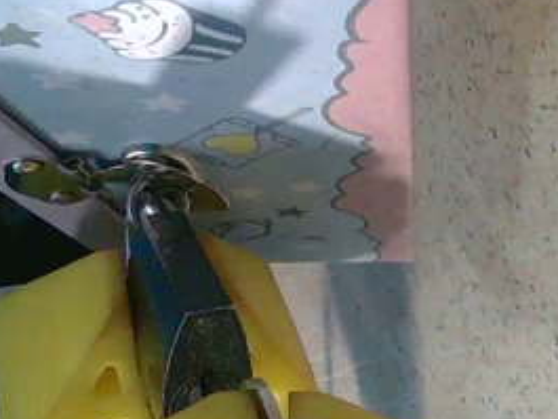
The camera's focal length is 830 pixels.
Question: Identify whichever of the spot at pixel (285, 335) and the padlock near (182, 302) lies farther from the camera.
Answer: the spot at pixel (285, 335)

Question: Could you estimate how far the spot at pixel (512, 194) is from the camera? Measure in centimeters.
Answer: 23.1 centimetres

Question: Depth reading at the spot at pixel (78, 87)? Measure in centimeters.
Answer: 11.0 centimetres

Question: Which is closest to the camera between the spot at pixel (81, 201) and the spot at pixel (158, 365)?
Answer: the spot at pixel (158, 365)

Question: So how far away from us is the spot at pixel (249, 9) in this picture? Measure in centimeters.
Answer: 9.4 centimetres

Question: Calculate the distance from the padlock near (182, 302) to the spot at pixel (133, 85). Measure in centimeters.
Answer: 3.0 centimetres

